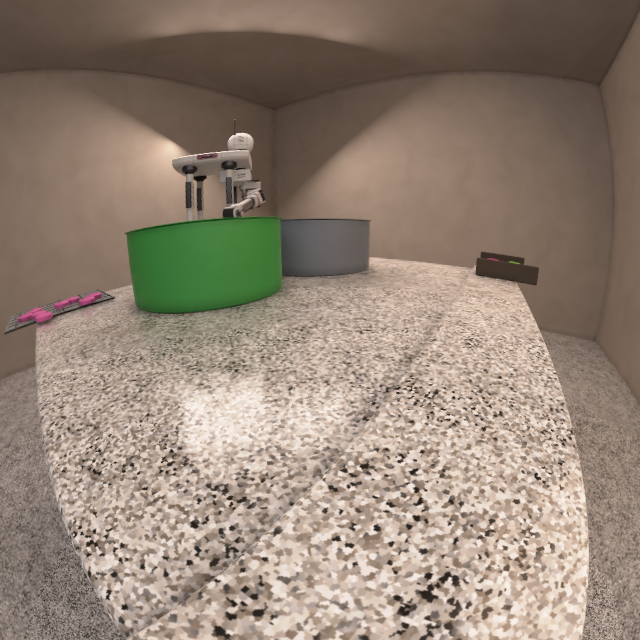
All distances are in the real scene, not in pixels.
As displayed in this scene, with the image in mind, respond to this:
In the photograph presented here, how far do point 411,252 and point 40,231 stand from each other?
389.3 centimetres

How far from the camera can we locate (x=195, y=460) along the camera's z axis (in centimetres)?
21.7

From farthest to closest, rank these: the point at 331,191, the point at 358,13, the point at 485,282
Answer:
the point at 331,191 → the point at 358,13 → the point at 485,282

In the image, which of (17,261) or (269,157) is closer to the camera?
(17,261)

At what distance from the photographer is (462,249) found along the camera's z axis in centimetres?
271.6

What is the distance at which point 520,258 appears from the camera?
131.6cm

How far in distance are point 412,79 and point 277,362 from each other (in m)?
3.665

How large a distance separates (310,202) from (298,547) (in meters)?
3.918

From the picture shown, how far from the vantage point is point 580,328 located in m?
2.103

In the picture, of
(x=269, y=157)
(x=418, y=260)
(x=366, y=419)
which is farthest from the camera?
(x=269, y=157)

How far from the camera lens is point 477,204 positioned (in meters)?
2.471

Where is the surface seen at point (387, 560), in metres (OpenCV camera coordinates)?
(0.040, 0.141, 0.118)

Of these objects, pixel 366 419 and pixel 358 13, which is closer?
pixel 366 419

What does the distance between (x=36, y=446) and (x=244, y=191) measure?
80.60 inches

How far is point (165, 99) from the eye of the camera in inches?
84.19

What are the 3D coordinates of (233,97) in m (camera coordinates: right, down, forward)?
(-1.183, -3.043, 2.854)

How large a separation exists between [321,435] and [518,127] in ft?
11.131

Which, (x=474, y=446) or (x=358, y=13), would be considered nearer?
(x=474, y=446)

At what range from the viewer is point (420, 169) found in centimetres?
269.7

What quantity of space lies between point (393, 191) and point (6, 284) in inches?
162.91

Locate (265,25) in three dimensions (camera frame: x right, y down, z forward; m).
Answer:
(-0.480, -2.591, 1.444)

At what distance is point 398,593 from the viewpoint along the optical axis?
0.096m

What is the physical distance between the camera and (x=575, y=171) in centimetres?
170.3
